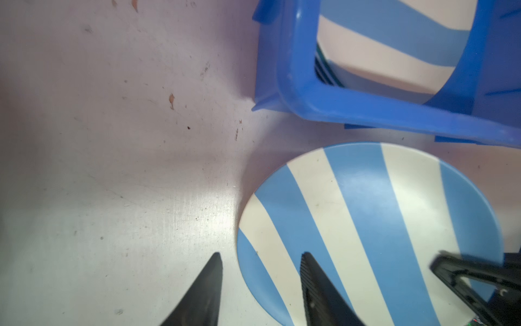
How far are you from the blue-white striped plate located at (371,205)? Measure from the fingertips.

~10.1 centimeters

